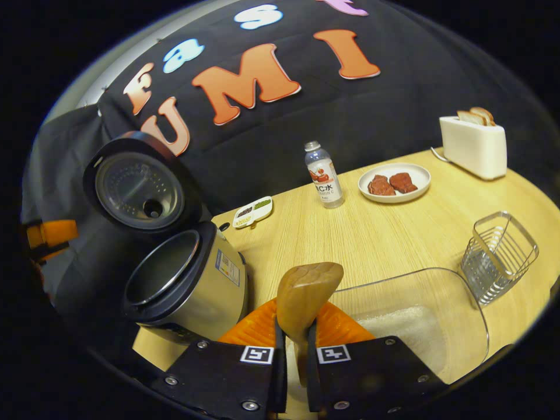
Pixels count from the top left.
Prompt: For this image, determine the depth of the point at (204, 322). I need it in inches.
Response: 7 inches

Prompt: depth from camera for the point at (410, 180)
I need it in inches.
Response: 16 inches

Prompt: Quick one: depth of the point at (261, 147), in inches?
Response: 27 inches

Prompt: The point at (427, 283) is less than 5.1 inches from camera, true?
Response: No

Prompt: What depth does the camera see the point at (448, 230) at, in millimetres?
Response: 235 millimetres

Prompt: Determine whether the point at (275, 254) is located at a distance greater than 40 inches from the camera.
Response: No

